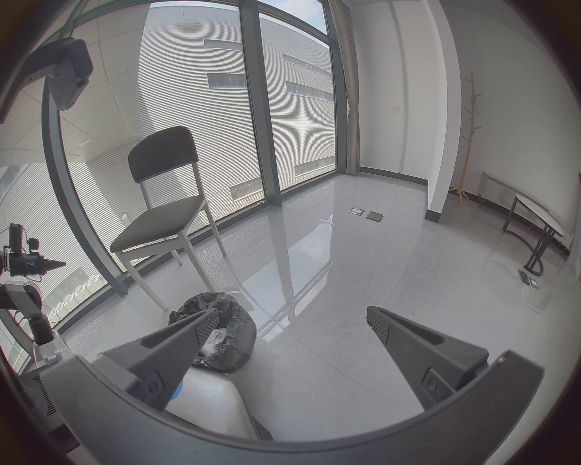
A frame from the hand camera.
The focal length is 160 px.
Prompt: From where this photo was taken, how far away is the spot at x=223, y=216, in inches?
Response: I'd estimate 51.4 in.

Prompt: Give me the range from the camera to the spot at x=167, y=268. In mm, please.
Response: Around 897 mm.

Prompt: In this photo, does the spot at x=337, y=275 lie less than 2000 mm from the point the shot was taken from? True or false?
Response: True.

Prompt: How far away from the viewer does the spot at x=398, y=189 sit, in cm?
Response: 167.6 cm, roughly.

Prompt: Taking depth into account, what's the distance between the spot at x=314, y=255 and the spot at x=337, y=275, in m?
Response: Somewhere around 0.197 m.

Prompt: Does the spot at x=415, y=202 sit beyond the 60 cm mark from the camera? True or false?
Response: True.

